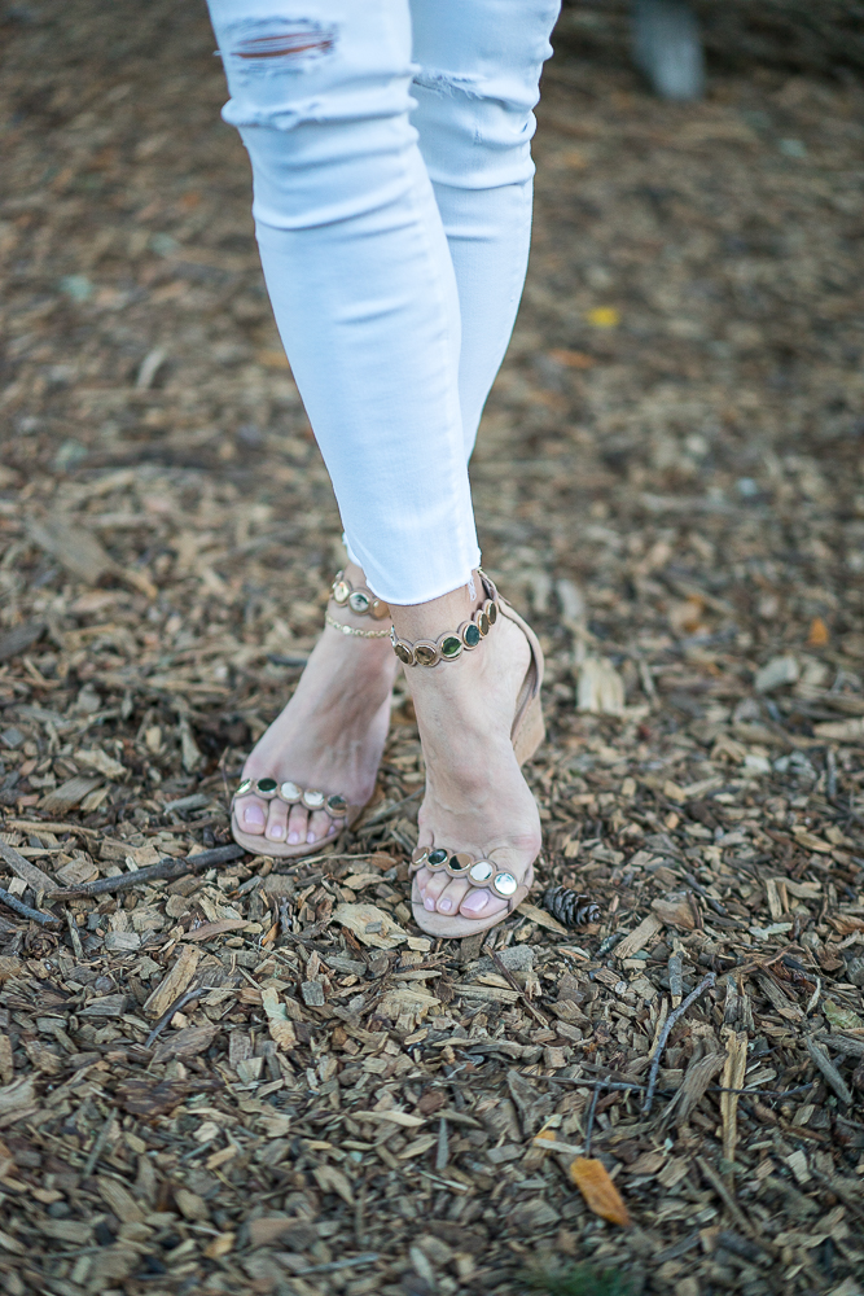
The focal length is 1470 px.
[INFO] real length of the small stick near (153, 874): 0.135 m
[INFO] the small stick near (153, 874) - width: 0.009 m
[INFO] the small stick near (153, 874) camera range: 0.999 m
